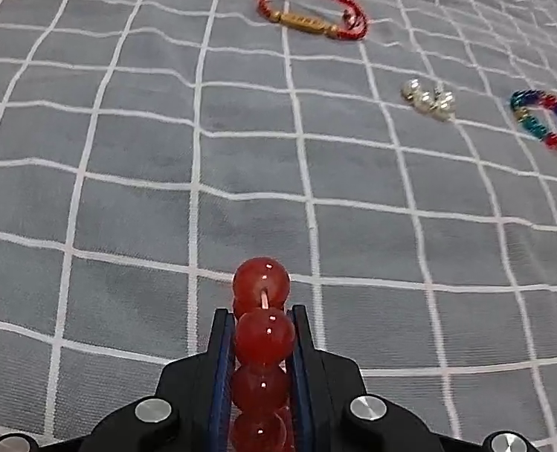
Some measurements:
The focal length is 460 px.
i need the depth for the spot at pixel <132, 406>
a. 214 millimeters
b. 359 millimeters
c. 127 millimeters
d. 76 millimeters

d

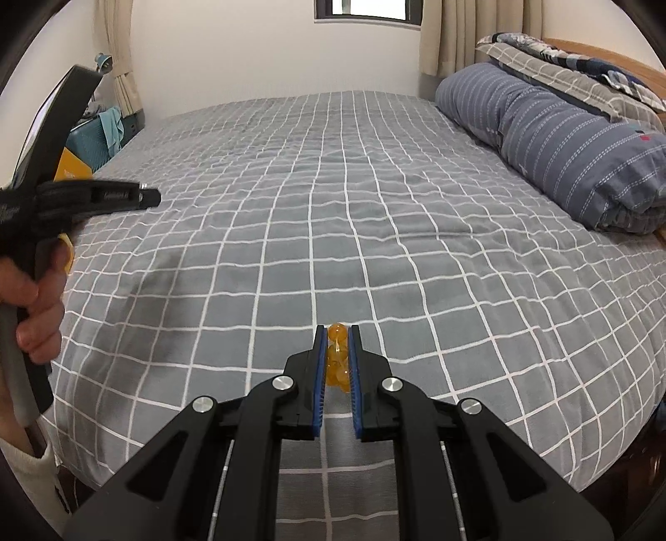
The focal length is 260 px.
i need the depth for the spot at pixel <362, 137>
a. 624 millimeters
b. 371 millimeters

a

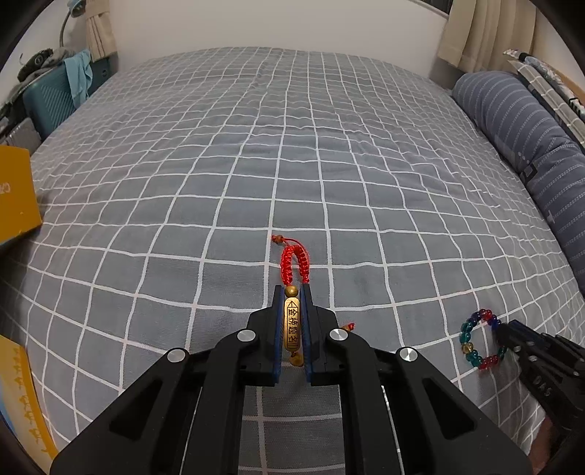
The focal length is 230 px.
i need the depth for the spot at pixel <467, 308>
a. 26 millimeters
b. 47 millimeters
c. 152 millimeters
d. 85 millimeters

c

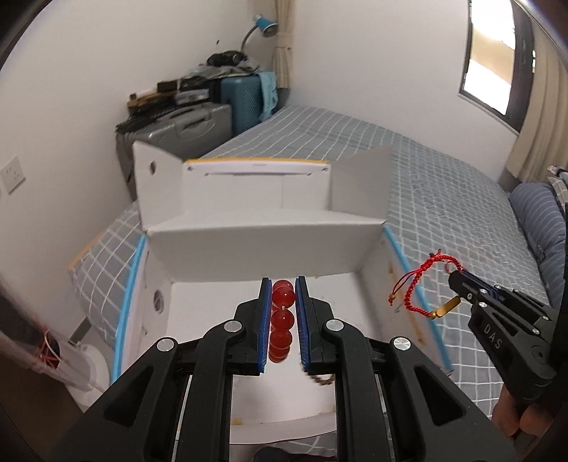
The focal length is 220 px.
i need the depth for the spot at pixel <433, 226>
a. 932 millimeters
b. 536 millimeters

b

